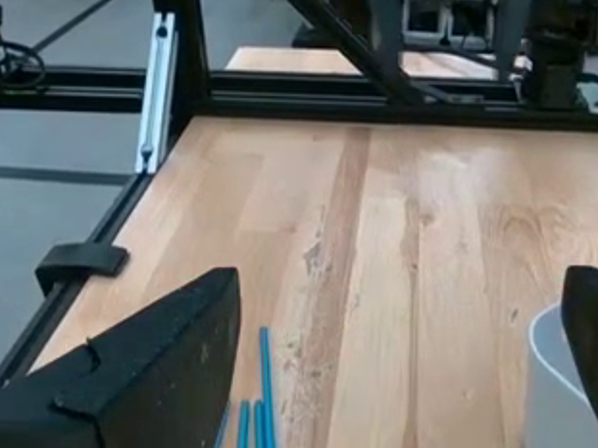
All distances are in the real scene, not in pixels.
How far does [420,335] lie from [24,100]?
506 mm

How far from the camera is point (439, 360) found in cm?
37.4

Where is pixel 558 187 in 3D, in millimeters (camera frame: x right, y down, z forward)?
(219, -31, 508)

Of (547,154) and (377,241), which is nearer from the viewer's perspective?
(377,241)

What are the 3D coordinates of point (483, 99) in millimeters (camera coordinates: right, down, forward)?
(185, -125, 604)

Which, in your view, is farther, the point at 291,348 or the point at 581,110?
the point at 581,110

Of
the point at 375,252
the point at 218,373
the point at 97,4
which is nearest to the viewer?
the point at 218,373

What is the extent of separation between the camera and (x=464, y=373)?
36.5 cm

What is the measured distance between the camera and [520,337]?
38.4cm

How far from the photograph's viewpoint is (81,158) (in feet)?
7.59

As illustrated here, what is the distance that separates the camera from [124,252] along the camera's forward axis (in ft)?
1.52

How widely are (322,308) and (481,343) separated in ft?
0.34

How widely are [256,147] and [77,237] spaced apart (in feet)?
4.85

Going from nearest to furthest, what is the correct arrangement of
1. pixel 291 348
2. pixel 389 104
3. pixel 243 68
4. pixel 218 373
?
1. pixel 218 373
2. pixel 291 348
3. pixel 389 104
4. pixel 243 68

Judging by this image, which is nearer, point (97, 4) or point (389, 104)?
point (389, 104)

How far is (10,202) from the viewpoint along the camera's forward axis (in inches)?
82.94

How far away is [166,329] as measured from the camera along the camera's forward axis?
81 millimetres

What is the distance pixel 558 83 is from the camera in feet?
1.85

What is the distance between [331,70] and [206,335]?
2.067ft

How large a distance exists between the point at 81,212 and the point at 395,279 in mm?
1765

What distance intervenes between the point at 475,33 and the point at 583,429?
2096 mm

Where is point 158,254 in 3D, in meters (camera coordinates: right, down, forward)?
(-0.102, 0.022, 0.468)

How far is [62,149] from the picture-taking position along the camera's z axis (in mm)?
2375
